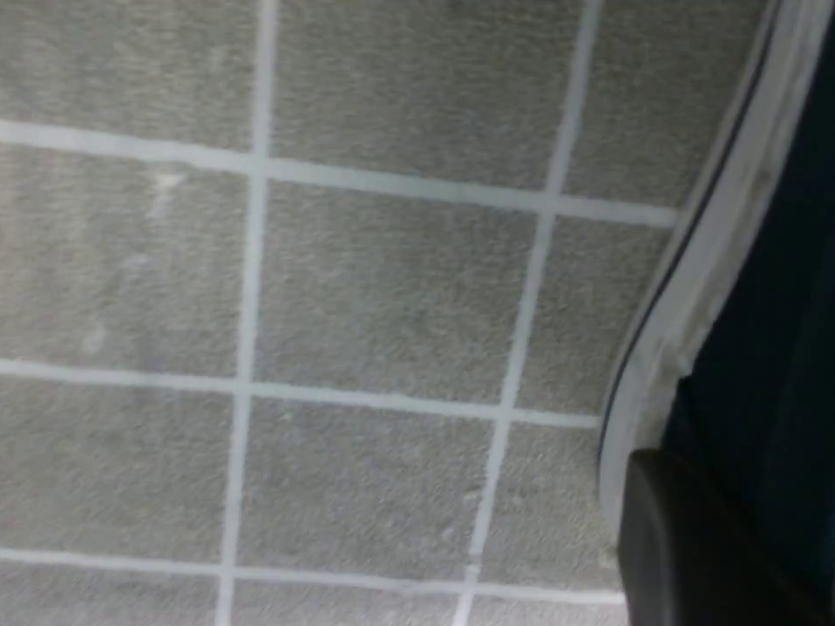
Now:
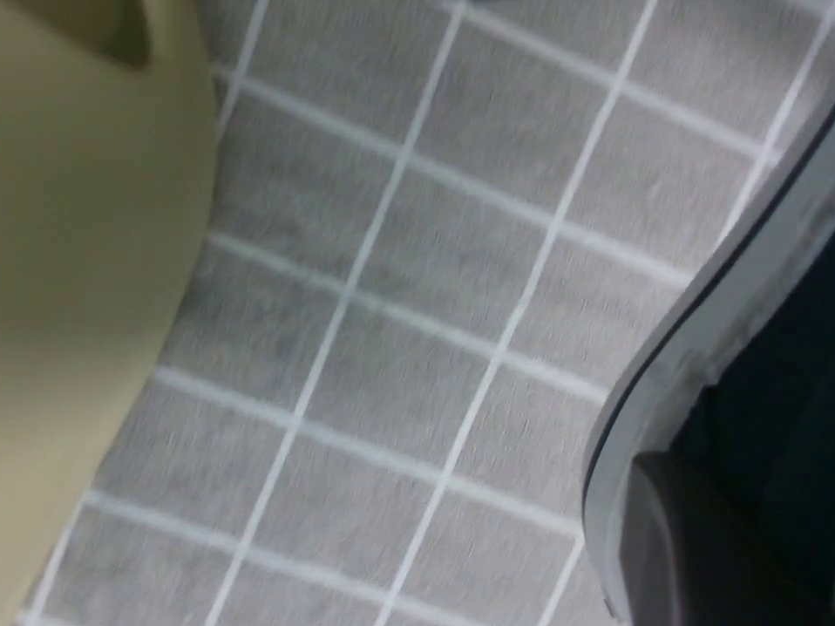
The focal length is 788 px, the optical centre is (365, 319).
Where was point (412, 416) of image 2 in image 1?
out of view
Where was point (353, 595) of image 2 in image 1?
out of view
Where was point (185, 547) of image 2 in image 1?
out of view
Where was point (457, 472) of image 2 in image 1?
out of view
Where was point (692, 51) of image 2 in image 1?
out of view
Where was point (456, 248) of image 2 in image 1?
out of view
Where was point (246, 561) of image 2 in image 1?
out of view
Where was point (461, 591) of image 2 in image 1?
out of view
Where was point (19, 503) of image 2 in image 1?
out of view
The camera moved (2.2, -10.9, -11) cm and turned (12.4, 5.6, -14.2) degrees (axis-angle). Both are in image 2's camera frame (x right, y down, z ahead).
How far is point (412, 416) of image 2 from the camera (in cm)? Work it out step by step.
In image 1: out of view, so can't triangulate
Depth: about 24.0 cm
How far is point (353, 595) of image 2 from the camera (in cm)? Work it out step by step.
In image 1: out of view, so can't triangulate
Depth: about 24.8 cm
